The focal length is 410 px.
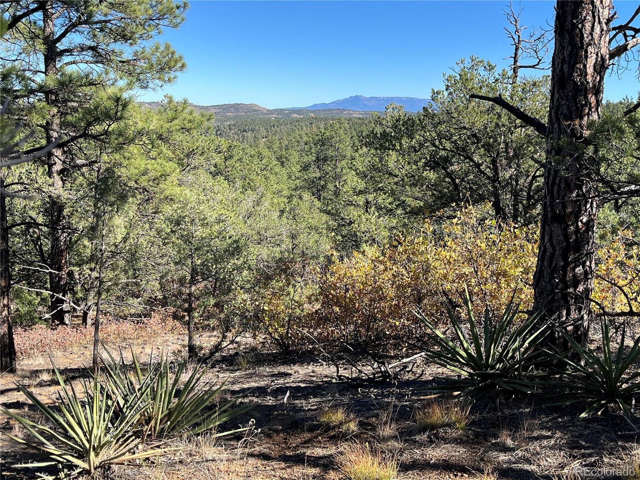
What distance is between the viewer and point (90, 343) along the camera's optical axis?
11203 mm

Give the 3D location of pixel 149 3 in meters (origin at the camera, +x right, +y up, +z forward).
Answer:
(-3.45, 4.79, 8.32)

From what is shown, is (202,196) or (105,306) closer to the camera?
(202,196)

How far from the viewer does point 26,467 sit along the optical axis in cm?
318

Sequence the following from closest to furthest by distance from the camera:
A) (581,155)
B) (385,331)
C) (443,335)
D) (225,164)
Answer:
(581,155), (443,335), (385,331), (225,164)

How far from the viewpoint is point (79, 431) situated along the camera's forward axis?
2.91 metres

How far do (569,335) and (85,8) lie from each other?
8942mm

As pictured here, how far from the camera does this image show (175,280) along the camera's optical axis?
1013cm

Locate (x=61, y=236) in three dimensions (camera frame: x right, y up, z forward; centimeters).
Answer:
(-692, 10, 1099)

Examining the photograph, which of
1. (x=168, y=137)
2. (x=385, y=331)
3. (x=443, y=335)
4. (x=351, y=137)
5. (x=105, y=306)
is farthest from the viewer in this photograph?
(x=351, y=137)

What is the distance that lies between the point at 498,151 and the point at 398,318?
5370 millimetres

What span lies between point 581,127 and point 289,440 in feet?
12.2

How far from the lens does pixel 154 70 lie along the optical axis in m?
8.68

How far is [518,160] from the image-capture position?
9797 millimetres

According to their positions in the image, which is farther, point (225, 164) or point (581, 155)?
point (225, 164)

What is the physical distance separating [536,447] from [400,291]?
407 cm

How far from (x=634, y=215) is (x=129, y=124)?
1039 centimetres

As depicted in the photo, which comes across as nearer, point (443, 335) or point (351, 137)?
point (443, 335)

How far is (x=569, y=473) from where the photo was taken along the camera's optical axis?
97.0 inches

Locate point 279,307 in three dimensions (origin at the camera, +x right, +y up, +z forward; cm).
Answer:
(-85, -140, 850)

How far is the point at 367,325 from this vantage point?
7.36 m

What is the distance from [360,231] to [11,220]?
11.1m

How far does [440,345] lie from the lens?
13.5ft
